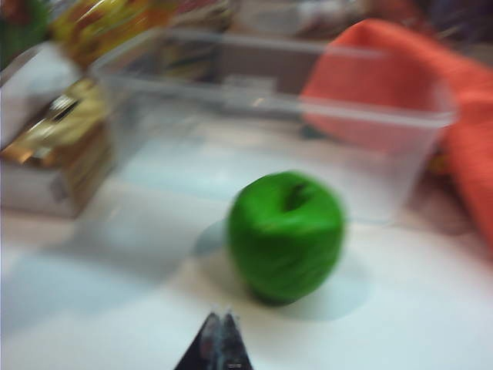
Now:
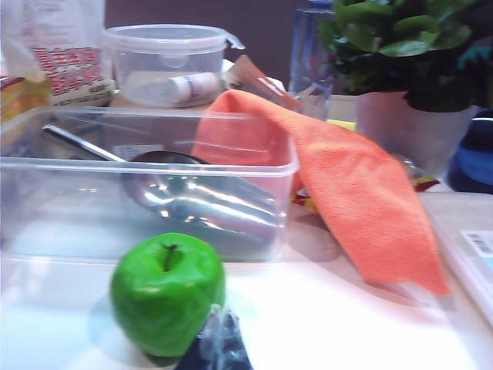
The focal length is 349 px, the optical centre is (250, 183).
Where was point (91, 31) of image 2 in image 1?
out of view
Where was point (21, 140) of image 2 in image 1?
[139, 61]
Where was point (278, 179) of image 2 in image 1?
[421, 131]
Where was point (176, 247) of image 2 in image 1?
[303, 186]
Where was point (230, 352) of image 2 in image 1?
on the gripper
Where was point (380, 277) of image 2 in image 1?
out of view
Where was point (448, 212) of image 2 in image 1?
out of view
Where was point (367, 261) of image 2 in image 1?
out of view
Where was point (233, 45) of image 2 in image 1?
out of view
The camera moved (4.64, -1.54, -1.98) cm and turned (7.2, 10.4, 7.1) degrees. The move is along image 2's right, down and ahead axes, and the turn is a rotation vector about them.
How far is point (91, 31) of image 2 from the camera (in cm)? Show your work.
In image 1: out of view, so can't triangulate
Depth ≈ 43.3 cm
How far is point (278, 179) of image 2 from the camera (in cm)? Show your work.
In image 1: (421, 131)
Lens distortion: small
Without the rotation = (421, 131) rotated by (-7.2, -10.4, -7.1) degrees = (342, 162)
Parallax in x = 342 - 278 = 64 px
Pixels from centre = 342 - 250 = 92 px
Depth = (focal length * move right - pixels from centre * move ahead) / parallax = (349 * 4.64 - 92 * (-1.98)) / 64 = (1619.36 - (-182.16)) / 64 = 1801.52 / 64 = 28.1 cm
